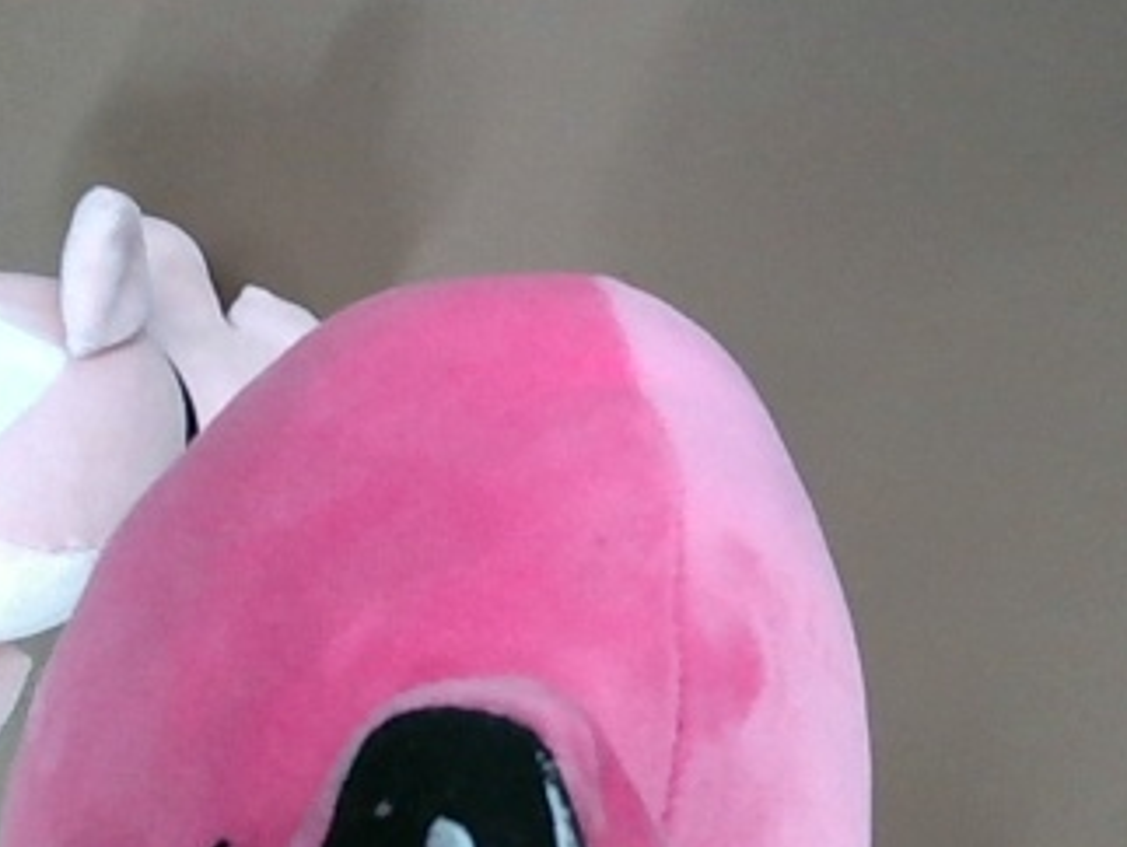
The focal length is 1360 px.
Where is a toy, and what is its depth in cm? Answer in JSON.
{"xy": [509, 607], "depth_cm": 17.4}
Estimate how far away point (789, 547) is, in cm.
20.2
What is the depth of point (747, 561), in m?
0.191
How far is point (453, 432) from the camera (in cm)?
19.4
